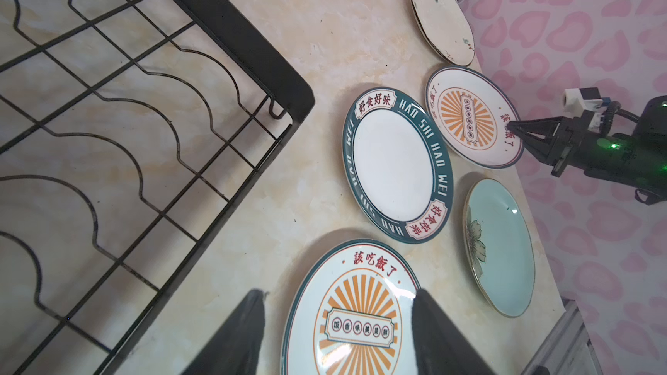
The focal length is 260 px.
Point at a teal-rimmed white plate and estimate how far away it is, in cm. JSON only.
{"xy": [396, 157], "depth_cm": 37.5}
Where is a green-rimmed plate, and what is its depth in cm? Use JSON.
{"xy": [347, 345], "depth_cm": 25.6}
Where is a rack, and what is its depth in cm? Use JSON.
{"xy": [141, 103], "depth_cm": 19.3}
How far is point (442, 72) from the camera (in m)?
0.493
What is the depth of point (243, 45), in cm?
23.1
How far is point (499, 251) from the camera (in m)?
0.435
